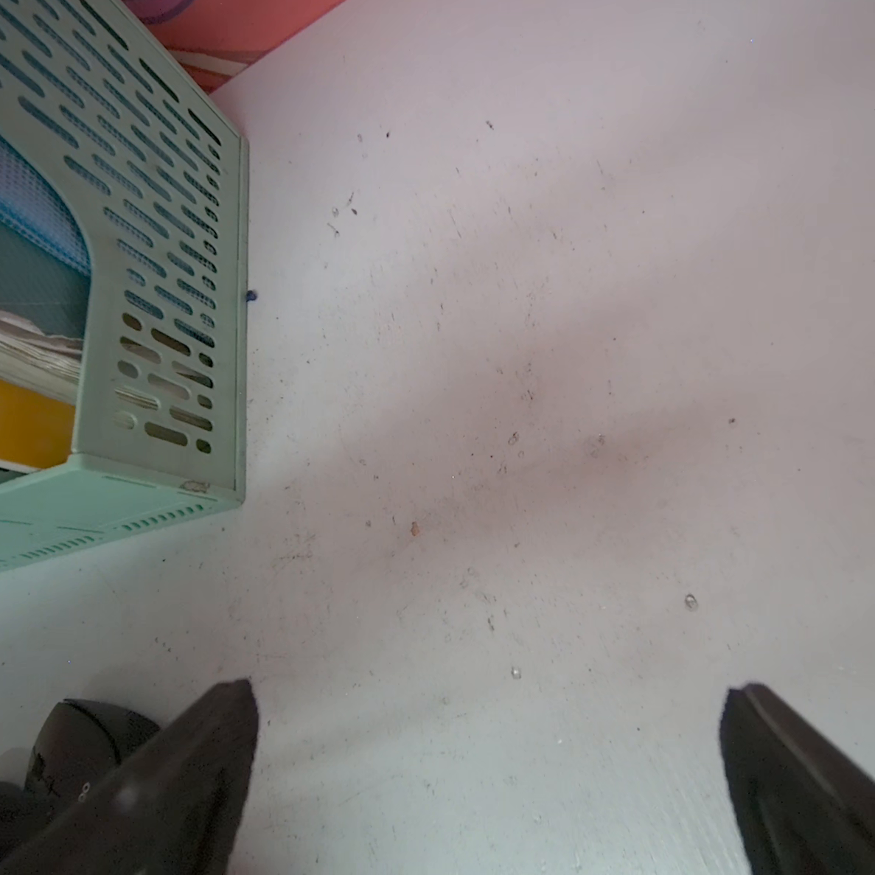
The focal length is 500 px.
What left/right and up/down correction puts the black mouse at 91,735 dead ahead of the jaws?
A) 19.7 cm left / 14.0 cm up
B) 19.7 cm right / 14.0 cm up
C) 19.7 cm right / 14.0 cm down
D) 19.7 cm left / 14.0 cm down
D
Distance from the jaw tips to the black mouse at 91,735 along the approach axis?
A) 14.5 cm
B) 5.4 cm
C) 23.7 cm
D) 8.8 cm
D
